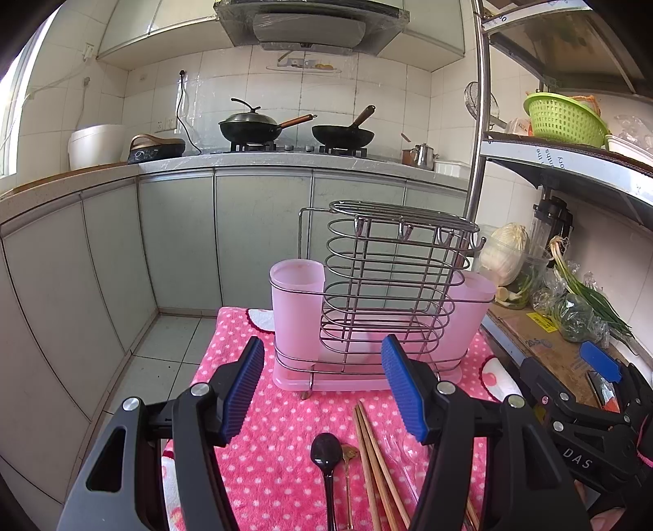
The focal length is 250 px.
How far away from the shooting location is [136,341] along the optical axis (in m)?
0.884

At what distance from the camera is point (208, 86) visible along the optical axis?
109.2cm

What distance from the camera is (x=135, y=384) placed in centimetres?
71.5

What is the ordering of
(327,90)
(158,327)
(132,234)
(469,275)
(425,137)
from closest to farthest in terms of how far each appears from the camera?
1. (469,275)
2. (132,234)
3. (158,327)
4. (327,90)
5. (425,137)

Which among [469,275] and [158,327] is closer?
[469,275]

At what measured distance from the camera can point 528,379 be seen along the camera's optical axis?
0.381 ft

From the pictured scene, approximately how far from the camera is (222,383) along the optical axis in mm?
78

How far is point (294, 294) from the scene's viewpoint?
0.248m

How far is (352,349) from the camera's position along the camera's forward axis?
0.345m

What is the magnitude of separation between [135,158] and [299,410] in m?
1.141

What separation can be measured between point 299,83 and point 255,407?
1597 mm

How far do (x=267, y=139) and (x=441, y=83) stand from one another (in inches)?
45.69

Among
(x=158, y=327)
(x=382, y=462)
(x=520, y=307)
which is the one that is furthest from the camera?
(x=158, y=327)

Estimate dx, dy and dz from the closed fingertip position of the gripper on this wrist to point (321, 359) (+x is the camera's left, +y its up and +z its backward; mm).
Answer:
(3, -74, -187)

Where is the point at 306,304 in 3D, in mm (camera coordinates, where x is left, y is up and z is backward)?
(19, -28, -257)

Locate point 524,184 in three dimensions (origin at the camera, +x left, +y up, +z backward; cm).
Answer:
(-78.1, 36.1, -70.0)

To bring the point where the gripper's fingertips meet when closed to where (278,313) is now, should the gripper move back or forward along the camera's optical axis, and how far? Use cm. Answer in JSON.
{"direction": "forward", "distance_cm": 13.8}

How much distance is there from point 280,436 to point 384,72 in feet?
5.921

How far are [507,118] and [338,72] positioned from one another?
1016mm

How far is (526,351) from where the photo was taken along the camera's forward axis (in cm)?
36.3

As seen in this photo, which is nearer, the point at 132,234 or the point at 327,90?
the point at 132,234

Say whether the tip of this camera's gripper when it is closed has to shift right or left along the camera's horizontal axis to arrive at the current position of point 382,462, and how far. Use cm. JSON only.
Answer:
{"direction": "right", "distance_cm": 6.4}

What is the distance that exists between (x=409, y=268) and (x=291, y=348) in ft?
3.260

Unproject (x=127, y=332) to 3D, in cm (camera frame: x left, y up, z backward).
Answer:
(83.9, -23.7, -81.3)

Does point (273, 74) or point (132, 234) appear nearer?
point (132, 234)

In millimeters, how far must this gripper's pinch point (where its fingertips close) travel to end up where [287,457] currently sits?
195

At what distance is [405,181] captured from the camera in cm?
97.5
